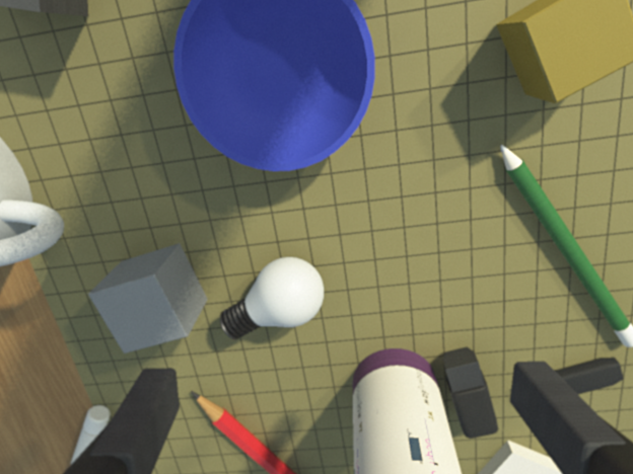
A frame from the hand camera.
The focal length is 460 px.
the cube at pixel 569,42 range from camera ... 161 millimetres
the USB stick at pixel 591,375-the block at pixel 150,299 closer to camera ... The block
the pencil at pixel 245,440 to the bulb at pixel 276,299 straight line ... 119 millimetres
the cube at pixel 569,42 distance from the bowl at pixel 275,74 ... 112 millimetres
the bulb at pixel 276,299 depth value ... 208 millimetres
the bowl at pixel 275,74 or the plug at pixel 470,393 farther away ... The plug
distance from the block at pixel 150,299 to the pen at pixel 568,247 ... 196 millimetres
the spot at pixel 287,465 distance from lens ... 296 millimetres
